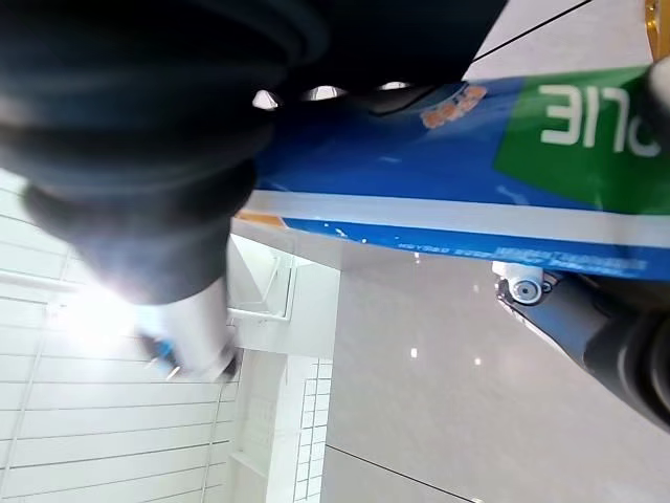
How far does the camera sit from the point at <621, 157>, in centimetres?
around 10.9 cm

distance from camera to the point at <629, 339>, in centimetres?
around 24.5 cm

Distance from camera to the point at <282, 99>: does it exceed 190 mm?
nope

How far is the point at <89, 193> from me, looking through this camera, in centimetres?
around 8.3 cm

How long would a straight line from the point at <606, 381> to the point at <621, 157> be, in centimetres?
around 24.5 cm

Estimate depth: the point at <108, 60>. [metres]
around 0.063 m

